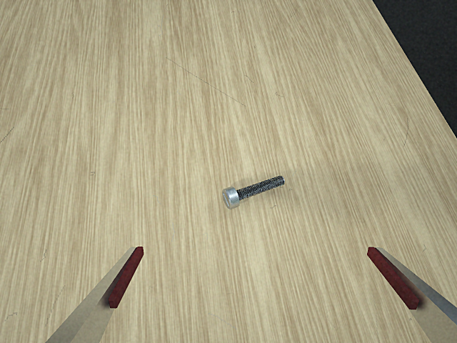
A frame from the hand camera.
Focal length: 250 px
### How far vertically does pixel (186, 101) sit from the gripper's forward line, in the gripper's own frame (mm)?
up: 51

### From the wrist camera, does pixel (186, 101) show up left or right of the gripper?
left

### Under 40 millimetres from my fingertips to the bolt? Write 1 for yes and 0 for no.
0

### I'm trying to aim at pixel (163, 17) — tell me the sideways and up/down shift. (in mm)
left: 80, up: 129

